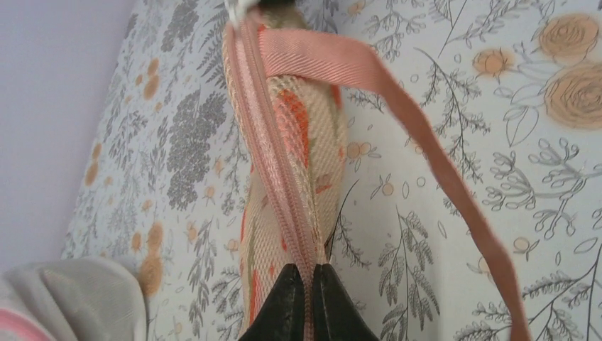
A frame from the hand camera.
Estimate how far the pink strap located at (x=426, y=142) sits to the left or right of the gripper tips.
8.0 cm right

Determine if the end effector, advanced 6.5 cm along its pointing direction, would still be short of the pink strap located at (x=426, y=142). (Y/N)
Y

